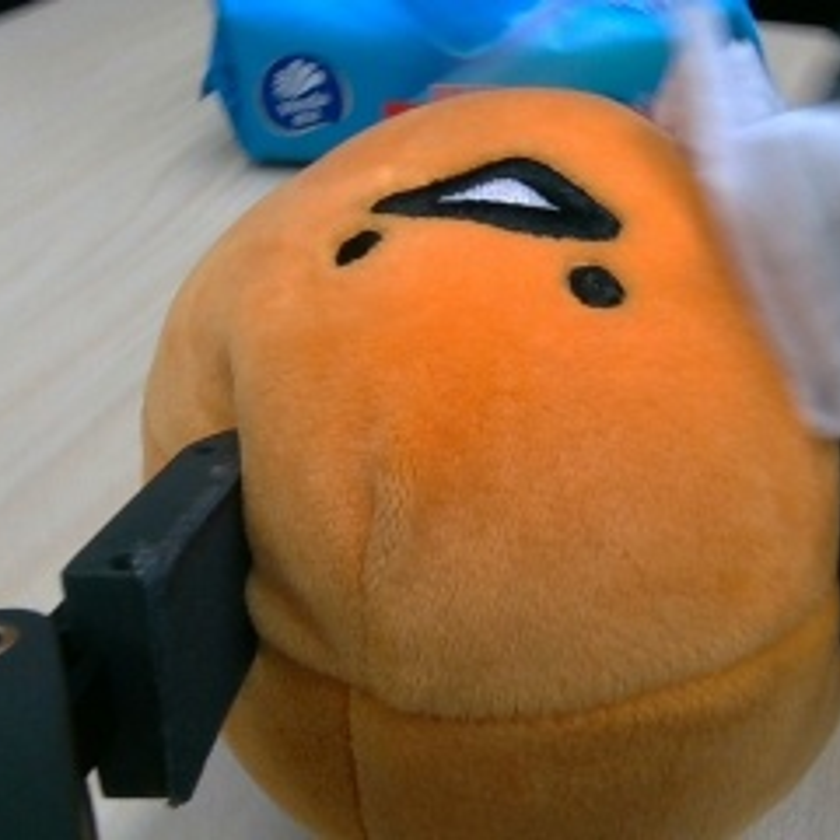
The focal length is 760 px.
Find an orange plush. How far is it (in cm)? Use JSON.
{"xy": [467, 341], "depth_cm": 7.3}
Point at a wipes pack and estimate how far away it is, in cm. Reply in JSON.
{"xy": [320, 64], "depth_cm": 27.1}
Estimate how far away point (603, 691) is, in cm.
6.6
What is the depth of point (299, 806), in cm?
8.3
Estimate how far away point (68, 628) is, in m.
0.07
